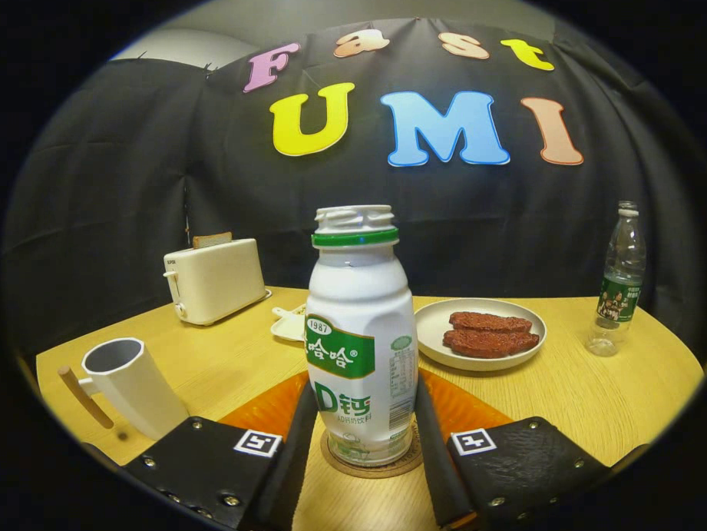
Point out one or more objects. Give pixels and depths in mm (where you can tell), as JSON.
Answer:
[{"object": "plate", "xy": [436, 335], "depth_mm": 358}, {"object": "orange mat", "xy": [463, 408], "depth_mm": 90}, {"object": "counter", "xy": [624, 381]}, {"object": "cup", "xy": [129, 385]}, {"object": "round coaster", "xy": [381, 472]}, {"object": "toaster", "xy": [215, 280], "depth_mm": 518}]

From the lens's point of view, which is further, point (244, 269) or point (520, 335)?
point (244, 269)

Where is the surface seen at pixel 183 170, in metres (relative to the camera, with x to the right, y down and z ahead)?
(-1.006, -0.645, 1.133)

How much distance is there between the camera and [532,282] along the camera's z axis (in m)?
0.614

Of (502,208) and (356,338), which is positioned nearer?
(356,338)

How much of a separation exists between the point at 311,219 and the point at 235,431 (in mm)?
805

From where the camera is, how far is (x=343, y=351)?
100 mm

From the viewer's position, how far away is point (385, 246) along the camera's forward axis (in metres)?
0.104

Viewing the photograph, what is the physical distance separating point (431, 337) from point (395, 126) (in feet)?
2.240

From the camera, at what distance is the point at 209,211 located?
1.092 metres

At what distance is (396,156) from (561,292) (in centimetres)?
69.9

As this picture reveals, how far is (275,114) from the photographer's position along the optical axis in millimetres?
813

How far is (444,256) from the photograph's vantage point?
27.33 inches

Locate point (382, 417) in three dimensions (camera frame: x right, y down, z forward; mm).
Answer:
(14, 89, 107)

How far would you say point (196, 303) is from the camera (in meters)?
0.474

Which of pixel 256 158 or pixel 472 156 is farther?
pixel 256 158

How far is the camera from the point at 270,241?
91.4cm

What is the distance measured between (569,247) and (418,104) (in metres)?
0.679
